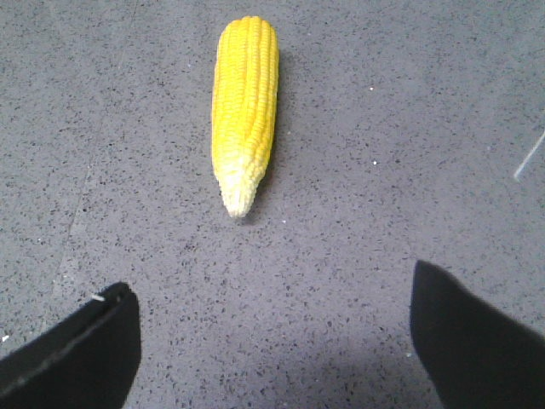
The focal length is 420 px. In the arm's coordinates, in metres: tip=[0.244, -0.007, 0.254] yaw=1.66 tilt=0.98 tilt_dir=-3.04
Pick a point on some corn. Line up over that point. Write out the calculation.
Corn: pixel (247, 66)
Going straight down, the gripper lands at: (288, 402)
Error right in the picture ~ -0.022 m
Error up in the picture ~ 0.224 m
Picture right, in the arm's axes = (cos(yaw), sin(yaw)) = (cos(1.66), sin(1.66)) = (-0.089, 0.996)
Picture up, in the arm's axes = (-sin(yaw), cos(yaw)) = (-0.996, -0.089)
Move = error right * picture right + error up * picture up = -0.022 * (-0.089, 0.996) + 0.224 * (-0.996, -0.089) = (-0.221, -0.042) m
Target = tip + move = (0.244, -0.007) + (-0.221, -0.042) = (0.023, -0.049) m
Distance to move = sqrt((-0.221)**2 + (-0.042)**2) = 0.225 m
Lined up to begin with (within 0.02 m)? 0.225 >= 0.02, so no
